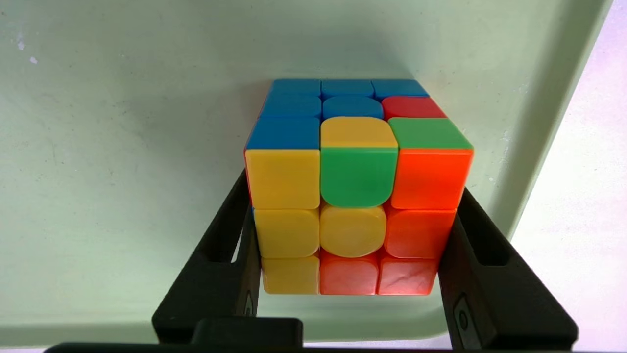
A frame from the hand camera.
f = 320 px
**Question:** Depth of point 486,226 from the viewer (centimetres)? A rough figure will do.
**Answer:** 9 cm

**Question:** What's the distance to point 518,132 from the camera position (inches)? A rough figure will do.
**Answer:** 5 in

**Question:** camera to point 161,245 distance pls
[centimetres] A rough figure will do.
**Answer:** 17 cm

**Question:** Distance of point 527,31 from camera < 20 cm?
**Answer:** yes

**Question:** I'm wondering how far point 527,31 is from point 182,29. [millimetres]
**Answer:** 126 mm

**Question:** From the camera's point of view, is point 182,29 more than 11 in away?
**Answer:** no

